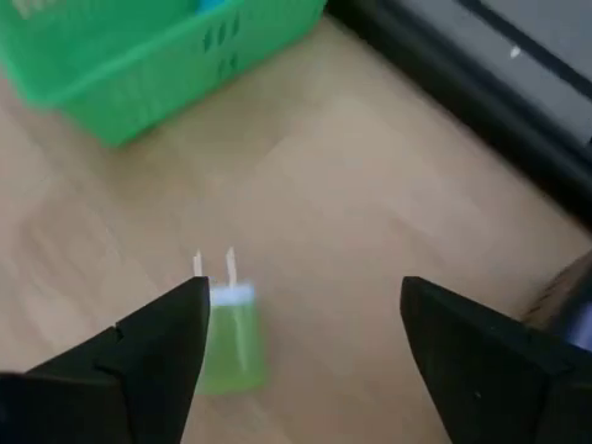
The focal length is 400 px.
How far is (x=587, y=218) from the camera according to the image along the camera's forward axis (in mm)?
184

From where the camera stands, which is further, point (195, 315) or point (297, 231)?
point (297, 231)

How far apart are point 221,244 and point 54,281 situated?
0.07 metres

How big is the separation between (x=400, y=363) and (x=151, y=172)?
0.434 feet

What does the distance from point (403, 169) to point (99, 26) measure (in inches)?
6.58

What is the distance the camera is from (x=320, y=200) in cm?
17.9

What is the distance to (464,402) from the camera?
81 millimetres

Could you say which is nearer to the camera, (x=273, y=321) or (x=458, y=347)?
(x=458, y=347)

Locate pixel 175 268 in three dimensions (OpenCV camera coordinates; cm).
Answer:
(-5.0, 1.9, 16.3)

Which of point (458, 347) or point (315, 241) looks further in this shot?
point (315, 241)

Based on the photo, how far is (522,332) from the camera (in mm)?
75

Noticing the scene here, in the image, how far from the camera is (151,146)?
17.9 centimetres

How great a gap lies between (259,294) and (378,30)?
139mm

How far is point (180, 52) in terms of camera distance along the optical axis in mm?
144

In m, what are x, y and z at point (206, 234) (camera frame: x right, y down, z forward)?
(-0.038, 0.006, 0.169)

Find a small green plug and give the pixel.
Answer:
[228, 339]

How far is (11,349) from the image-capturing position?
0.478 ft

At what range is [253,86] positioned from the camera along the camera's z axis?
0.637 feet
